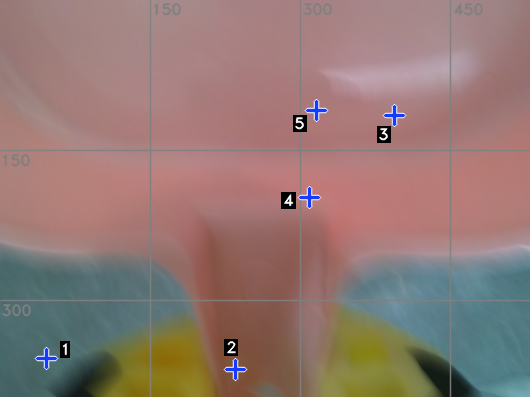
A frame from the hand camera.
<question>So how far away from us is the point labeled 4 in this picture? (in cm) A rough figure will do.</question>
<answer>6 cm</answer>
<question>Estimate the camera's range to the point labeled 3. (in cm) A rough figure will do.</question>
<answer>7 cm</answer>
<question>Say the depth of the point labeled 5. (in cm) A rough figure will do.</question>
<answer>7 cm</answer>
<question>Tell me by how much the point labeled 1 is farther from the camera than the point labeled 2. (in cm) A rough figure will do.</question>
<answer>25 cm</answer>
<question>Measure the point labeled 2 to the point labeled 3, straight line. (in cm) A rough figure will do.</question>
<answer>7 cm</answer>
